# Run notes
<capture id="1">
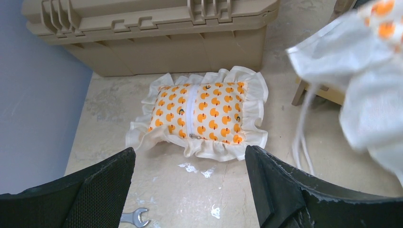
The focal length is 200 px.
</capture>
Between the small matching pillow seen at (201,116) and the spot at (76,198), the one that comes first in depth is the spot at (76,198).
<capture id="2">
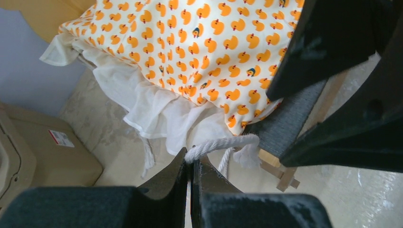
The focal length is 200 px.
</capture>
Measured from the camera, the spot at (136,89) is 32.2 cm away.
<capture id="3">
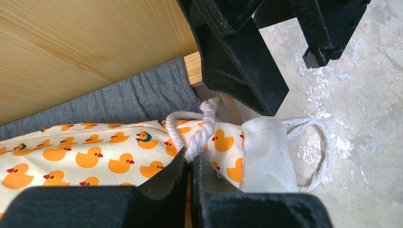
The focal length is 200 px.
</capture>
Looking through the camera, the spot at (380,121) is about 23.9 cm away.
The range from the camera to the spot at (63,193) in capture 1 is 6.8 cm.
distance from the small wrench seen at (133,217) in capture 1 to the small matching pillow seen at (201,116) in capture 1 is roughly 22.6 cm
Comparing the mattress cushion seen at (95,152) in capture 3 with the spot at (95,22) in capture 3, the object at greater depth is the mattress cushion seen at (95,152) in capture 3.
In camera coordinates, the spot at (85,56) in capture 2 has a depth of 36.1 cm.
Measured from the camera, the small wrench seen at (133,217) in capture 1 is 37.4 cm away.
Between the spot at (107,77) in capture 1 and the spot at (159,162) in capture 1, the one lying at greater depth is the spot at (107,77) in capture 1.
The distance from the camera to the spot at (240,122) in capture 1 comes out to 36.4 cm.
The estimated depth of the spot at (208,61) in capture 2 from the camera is 24.5 cm.
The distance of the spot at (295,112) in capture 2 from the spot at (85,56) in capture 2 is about 35.8 cm.
